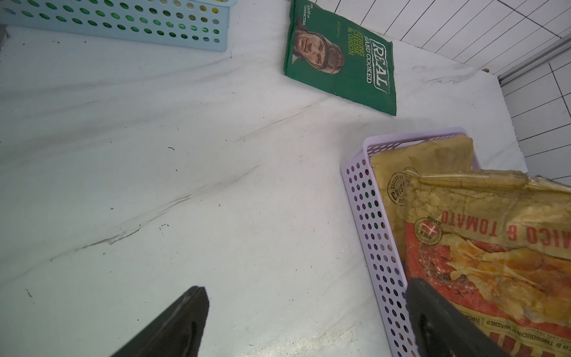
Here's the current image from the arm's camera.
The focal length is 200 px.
<question>so is the lilac basket seen at x=367, y=222 left of the tool tip or what
[A] No
[B] Yes</question>
<answer>[A] No</answer>
<question>How far is the lilac basket seen at x=367, y=222 beyond where the jaws currently end, along the gripper axis?
[A] 3.5in
[B] 7.2in</question>
<answer>[B] 7.2in</answer>
